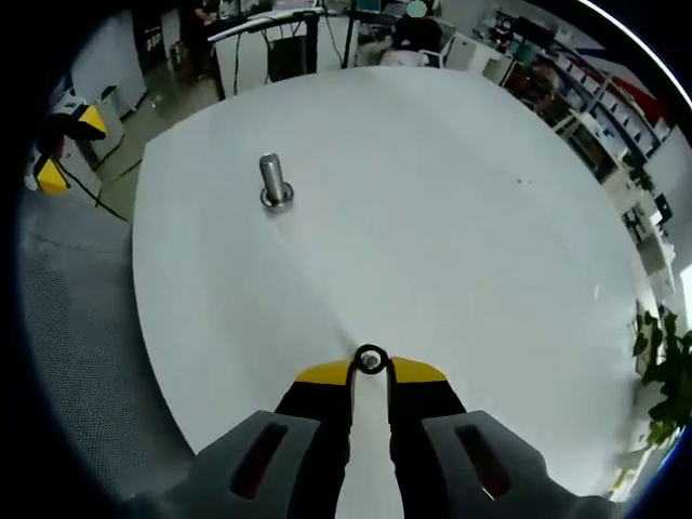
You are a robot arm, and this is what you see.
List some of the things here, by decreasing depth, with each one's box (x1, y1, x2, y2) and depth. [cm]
white desk: [133, 67, 643, 518], 22.6 cm
metal washer: [261, 182, 294, 212], 22.2 cm
silver metal bolt: [260, 154, 294, 211], 21.4 cm

